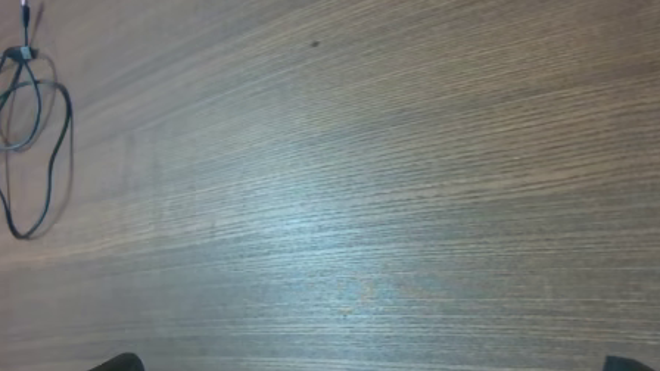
What is the distance between the camera and the point at (292, 172)?
(a) 32 cm (b) 3 cm (c) 7 cm (d) 15 cm
(a) 32 cm

how far the point at (74, 143) from the point at (292, 172)
(a) 26 cm (b) 54 cm
(a) 26 cm

The point at (606, 345) is less than 11 cm from camera, true?
(a) Yes (b) No
(b) No

So how far away from us is the point at (329, 153) in this picture?
(a) 11 cm (b) 21 cm (c) 15 cm (d) 30 cm
(d) 30 cm

Judge whether the point at (74, 143) lies more than 20 cm away from the camera.
(a) No (b) Yes
(b) Yes

Is the point at (180, 370) further away from the camera than the point at (398, 66)?
(a) No (b) Yes
(b) Yes

